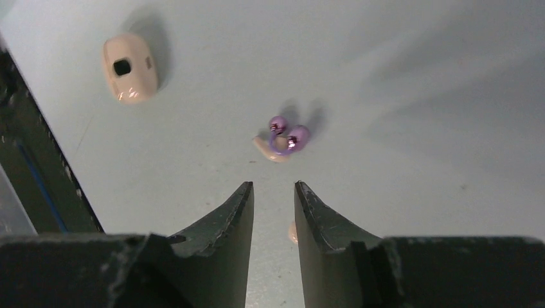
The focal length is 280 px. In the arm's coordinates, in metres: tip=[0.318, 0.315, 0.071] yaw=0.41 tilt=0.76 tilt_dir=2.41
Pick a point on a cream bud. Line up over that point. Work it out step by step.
Cream bud: pixel (268, 152)
Where the gripper would land: (302, 163)
Error right in the image ~ -0.025 m
Error up in the image ~ 0.008 m
Image right, in the arm's axes = (cos(yaw), sin(yaw)) = (cos(0.41), sin(0.41)) = (0.917, 0.399)
Image up, in the arm's axes = (-sin(yaw), cos(yaw)) = (-0.399, 0.917)
Move = error right * image right + error up * image up = -0.025 * (0.917, 0.399) + 0.008 * (-0.399, 0.917) = (-0.026, -0.003) m
Goal = tip + move = (0.318, 0.315) + (-0.026, -0.003) = (0.292, 0.312) m
Distance to move = sqrt((-0.026)**2 + (-0.003)**2) = 0.026 m
Lined up before the move (within 0.02 m)? 0.026 >= 0.02, so no
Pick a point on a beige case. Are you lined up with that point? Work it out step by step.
Beige case: pixel (130, 68)
Where the gripper would land: (302, 163)
Error right in the image ~ -0.133 m
Error up in the image ~ 0.070 m
Image right, in the arm's axes = (cos(yaw), sin(yaw)) = (cos(0.41), sin(0.41)) = (0.917, 0.399)
Image up, in the arm's axes = (-sin(yaw), cos(yaw)) = (-0.399, 0.917)
Move = error right * image right + error up * image up = -0.133 * (0.917, 0.399) + 0.070 * (-0.399, 0.917) = (-0.150, 0.011) m
Goal = tip + move = (0.318, 0.315) + (-0.150, 0.011) = (0.168, 0.326) m
Distance to move = sqrt((-0.150)**2 + 0.011**2) = 0.150 m
Lined up (within 0.02 m)? 0.150 >= 0.02, so no
